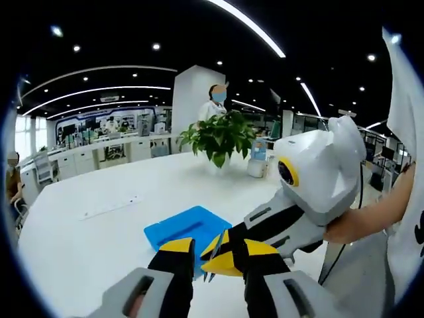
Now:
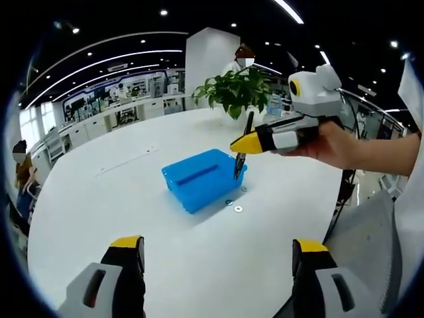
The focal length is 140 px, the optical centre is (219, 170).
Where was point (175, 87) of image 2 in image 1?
[162, 127]
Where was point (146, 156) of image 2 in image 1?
[130, 206]
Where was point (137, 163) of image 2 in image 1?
[120, 213]
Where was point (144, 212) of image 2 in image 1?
[129, 269]
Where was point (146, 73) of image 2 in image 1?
[135, 109]
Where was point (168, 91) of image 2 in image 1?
[155, 130]
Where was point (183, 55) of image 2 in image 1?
[171, 93]
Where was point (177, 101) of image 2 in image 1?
[163, 140]
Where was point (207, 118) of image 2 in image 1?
[191, 164]
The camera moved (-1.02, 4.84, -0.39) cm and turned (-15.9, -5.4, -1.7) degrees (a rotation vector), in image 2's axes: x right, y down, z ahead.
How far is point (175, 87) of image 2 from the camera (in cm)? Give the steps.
Match in image 1: (162, 127)
Lens distortion: too large to triangulate
Estimated depth ≈ 253.0 cm
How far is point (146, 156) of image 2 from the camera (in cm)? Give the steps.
Match in image 1: (130, 206)
Lens distortion: too large to triangulate
Estimated depth ≈ 44.9 cm
